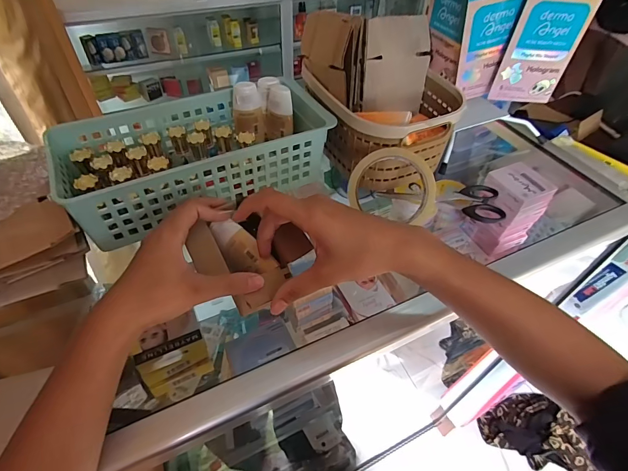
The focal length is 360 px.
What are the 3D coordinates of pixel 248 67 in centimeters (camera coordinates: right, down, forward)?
(-32.1, -82.8, 177.6)

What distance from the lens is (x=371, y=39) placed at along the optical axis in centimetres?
43.2

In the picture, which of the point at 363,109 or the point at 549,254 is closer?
the point at 363,109

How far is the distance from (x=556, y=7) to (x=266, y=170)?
0.358 metres

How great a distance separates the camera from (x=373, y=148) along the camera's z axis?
413 millimetres

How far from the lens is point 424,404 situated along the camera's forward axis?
127.2 centimetres

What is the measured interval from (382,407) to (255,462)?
1.518 feet

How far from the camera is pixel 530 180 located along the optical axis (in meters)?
0.564

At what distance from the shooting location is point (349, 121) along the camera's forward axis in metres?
0.410

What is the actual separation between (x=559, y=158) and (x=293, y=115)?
15.20 inches

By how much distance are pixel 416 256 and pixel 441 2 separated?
33.7 cm

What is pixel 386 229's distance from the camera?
294 millimetres

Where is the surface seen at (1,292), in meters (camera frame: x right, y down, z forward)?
(-0.293, 0.053, 0.337)

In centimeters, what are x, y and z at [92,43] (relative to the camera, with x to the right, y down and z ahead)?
(-89.0, -77.0, 144.9)

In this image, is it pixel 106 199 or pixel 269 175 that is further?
pixel 269 175

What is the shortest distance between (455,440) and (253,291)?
1.201m

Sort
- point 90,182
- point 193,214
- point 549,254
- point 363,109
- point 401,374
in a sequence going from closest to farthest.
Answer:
point 193,214
point 90,182
point 363,109
point 549,254
point 401,374

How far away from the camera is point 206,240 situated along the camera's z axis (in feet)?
1.126

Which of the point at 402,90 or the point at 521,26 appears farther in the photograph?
the point at 402,90

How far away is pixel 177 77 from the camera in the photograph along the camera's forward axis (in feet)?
5.428

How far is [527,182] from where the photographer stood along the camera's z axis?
56.2 centimetres

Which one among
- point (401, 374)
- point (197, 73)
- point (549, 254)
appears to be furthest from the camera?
point (197, 73)

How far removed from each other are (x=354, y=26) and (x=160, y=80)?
1530mm
